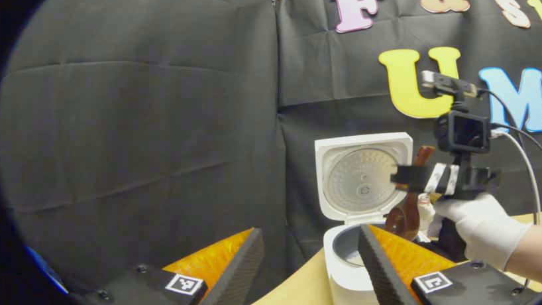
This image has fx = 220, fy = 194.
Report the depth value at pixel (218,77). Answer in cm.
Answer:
approx. 84.6 cm
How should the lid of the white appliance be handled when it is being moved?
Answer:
Gently, by its edge, along its hinge
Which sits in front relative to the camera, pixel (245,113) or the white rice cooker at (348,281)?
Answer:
the white rice cooker at (348,281)
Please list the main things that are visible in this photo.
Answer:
White appliance, black cloth, colourful letters, gloved hand, handheld device, gripper fingers
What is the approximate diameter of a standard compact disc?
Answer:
About 12 centimetres
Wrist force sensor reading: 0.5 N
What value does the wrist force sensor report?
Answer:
The wrist force sensor reports 0.5 N.
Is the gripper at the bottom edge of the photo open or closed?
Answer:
Open
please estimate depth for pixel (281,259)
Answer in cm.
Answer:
approx. 107.4 cm
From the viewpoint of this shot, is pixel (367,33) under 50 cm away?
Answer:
no
